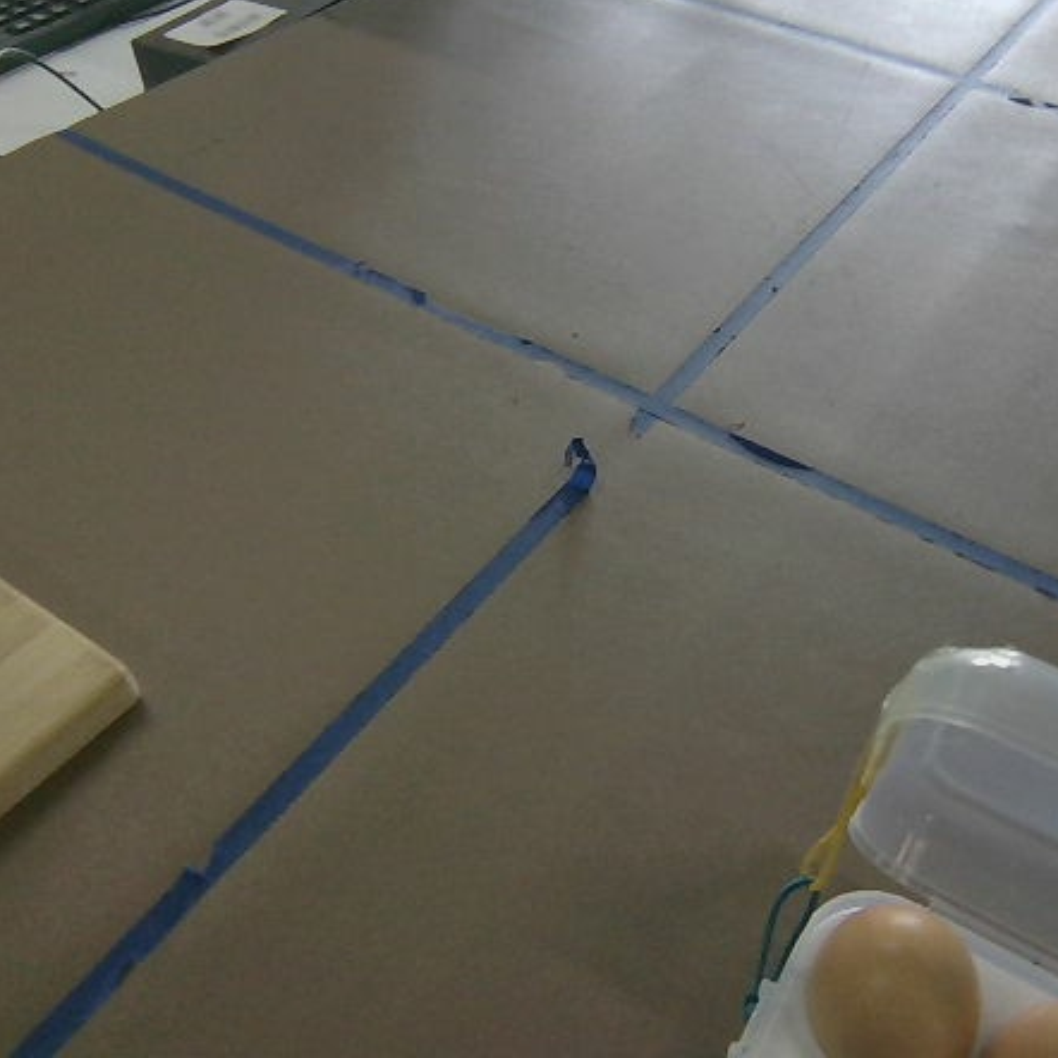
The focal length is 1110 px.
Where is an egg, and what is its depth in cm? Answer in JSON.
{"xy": [894, 992], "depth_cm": 25.8}
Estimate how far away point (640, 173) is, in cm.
63.1
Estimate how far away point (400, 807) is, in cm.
35.4
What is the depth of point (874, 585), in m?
0.430
